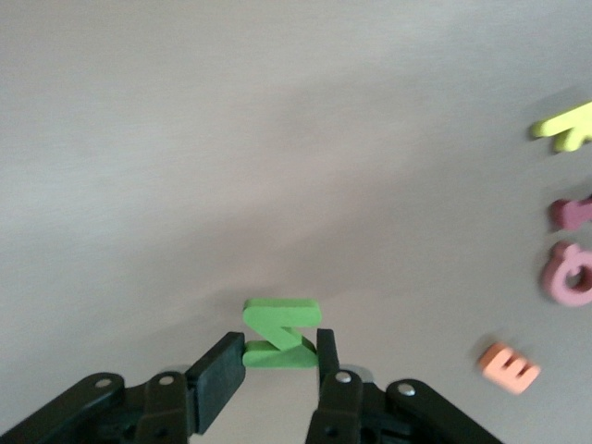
**Where along the depth axis is point (121,411), counting from the camera in centimetres? Just the number.**
10.1

**How far apart are point (239,427) and point (179,51) in real space, point to point in centimetres? Just the number.**
22.2

**Checking: how far is point (179,51) from my camera right now in centimetres? Just the number.**
17.4

